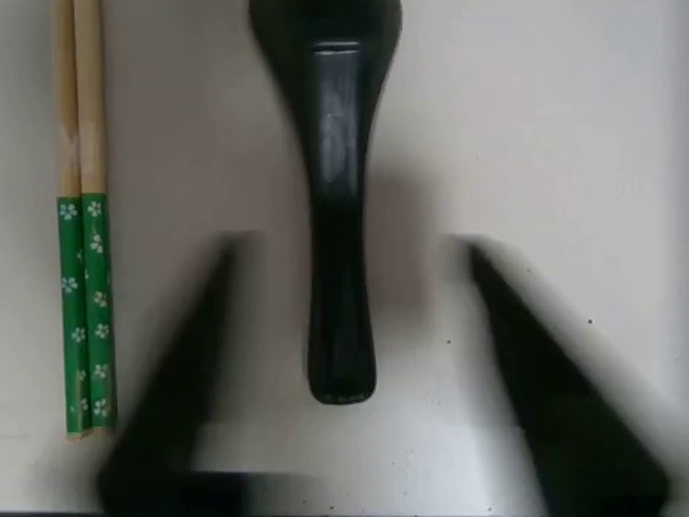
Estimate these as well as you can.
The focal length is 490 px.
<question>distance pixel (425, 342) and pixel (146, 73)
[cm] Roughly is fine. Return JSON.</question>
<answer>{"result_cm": 13}</answer>
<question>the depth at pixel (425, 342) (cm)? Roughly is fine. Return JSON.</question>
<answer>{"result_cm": 17}</answer>
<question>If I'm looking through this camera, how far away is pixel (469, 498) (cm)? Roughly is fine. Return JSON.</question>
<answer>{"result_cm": 18}</answer>
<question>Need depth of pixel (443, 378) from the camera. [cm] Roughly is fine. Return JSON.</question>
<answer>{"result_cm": 17}</answer>
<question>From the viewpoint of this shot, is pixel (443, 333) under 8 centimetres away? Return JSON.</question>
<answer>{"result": false}</answer>
